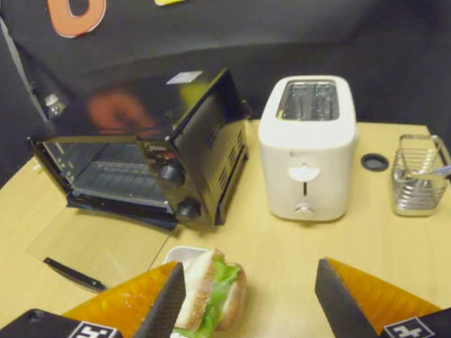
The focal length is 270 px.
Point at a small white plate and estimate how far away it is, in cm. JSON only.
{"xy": [182, 255], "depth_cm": 34.8}
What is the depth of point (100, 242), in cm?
42.9
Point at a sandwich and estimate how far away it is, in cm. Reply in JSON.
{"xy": [214, 298], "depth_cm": 22.1}
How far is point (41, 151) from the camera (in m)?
0.412
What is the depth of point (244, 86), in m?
0.768
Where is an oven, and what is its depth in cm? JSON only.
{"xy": [167, 145], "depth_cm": 30.7}
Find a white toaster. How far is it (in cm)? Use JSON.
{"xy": [306, 145], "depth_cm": 31.8}
